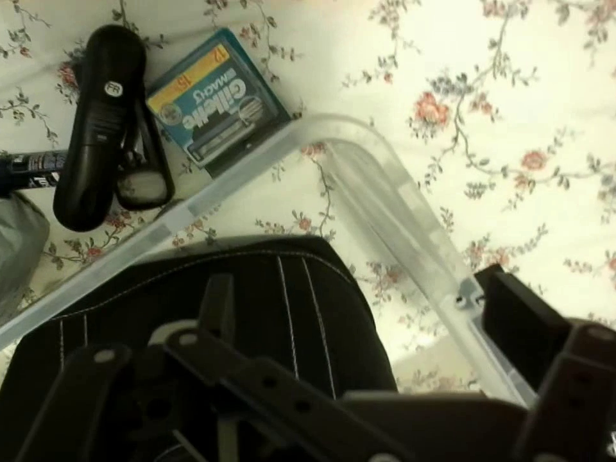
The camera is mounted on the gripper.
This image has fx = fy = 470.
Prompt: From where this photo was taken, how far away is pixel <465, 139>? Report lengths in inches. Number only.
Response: 18.5

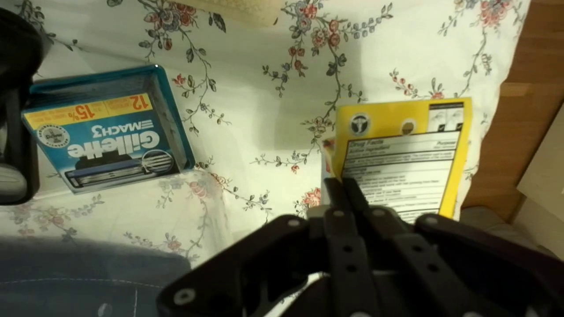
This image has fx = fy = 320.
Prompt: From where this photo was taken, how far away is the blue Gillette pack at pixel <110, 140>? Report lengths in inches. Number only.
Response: 10.0

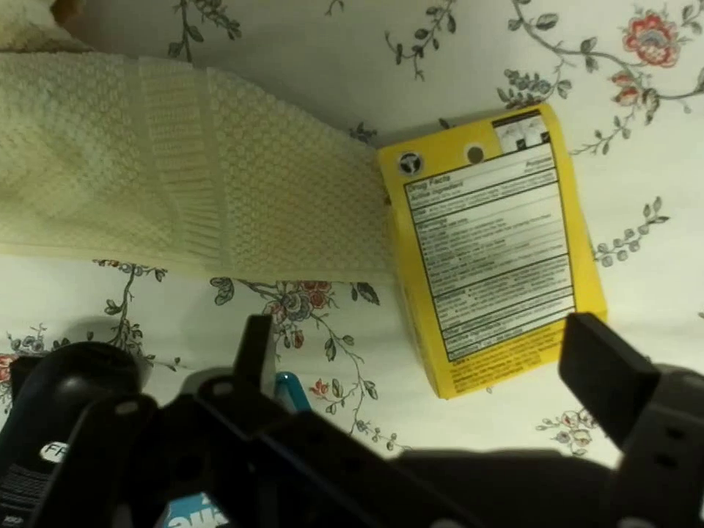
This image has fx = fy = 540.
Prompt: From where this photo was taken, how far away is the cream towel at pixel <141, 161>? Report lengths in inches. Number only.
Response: 8.2

